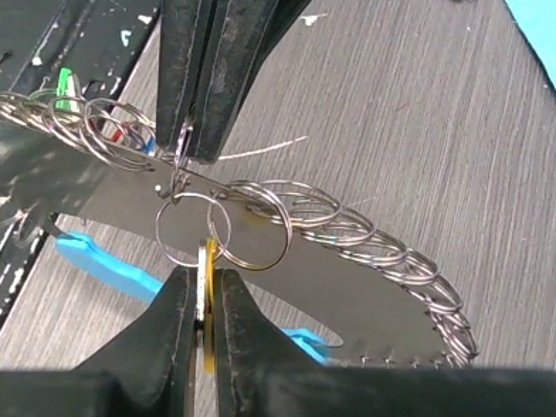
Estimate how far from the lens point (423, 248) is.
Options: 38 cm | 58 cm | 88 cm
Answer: 38 cm
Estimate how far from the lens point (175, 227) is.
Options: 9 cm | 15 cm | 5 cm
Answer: 15 cm
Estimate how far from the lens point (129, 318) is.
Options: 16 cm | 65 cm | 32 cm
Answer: 32 cm
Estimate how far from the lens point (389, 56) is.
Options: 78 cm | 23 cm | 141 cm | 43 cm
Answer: 43 cm
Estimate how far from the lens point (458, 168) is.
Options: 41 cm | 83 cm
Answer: 41 cm
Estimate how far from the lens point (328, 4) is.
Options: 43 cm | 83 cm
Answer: 43 cm
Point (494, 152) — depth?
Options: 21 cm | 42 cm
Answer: 42 cm
